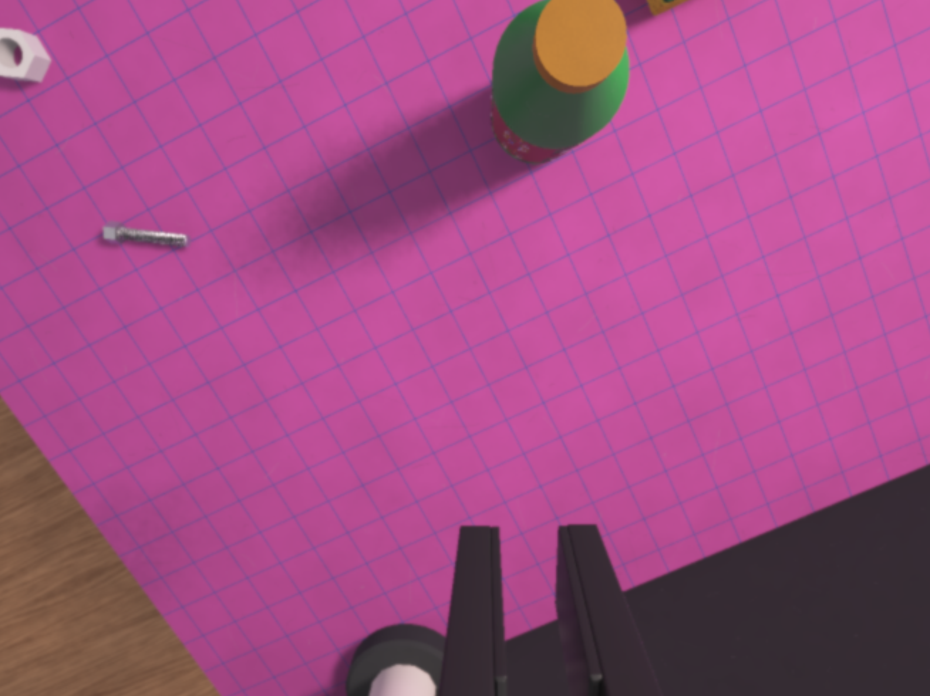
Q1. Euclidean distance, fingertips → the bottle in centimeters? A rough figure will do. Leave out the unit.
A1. 16

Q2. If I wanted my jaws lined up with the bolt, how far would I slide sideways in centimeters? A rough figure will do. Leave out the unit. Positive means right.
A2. -22

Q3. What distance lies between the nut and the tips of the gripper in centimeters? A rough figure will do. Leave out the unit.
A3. 43

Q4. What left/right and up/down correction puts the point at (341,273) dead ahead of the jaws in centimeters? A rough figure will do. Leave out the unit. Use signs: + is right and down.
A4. (-10, -2)

